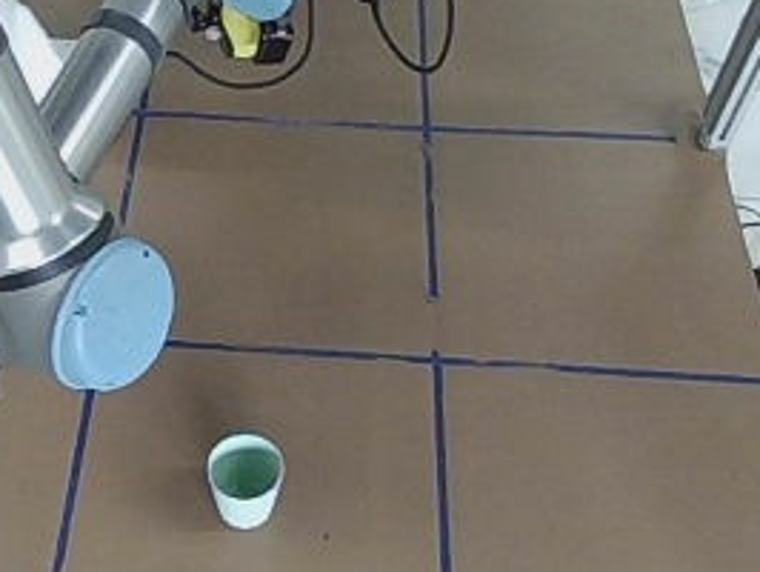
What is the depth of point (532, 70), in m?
1.552
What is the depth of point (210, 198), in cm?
138.4
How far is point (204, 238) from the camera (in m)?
1.347
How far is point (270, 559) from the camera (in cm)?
109.3
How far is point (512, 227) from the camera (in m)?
1.361
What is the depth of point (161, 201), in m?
1.386
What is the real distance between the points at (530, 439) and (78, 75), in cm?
62.3
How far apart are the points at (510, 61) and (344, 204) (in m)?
0.399
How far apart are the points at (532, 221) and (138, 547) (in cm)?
67.3
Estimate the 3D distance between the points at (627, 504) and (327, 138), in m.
0.640
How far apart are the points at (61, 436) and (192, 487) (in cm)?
16.3
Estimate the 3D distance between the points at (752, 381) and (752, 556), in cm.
22.7
